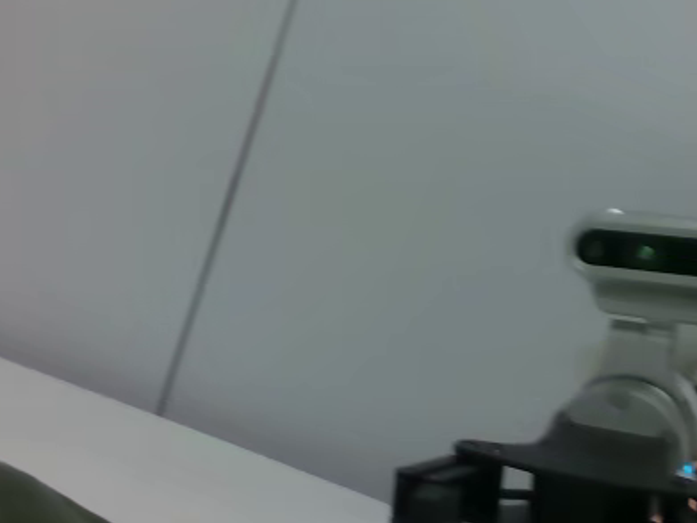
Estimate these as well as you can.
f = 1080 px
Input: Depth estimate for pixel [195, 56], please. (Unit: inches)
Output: Roughly 34.9 in.
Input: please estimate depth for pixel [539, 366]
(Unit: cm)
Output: 84.8 cm from the camera.
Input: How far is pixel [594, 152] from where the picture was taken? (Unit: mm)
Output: It's about 839 mm away.
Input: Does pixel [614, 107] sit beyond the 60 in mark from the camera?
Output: no
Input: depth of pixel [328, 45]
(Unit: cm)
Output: It's about 86.8 cm away.
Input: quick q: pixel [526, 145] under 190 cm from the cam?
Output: yes
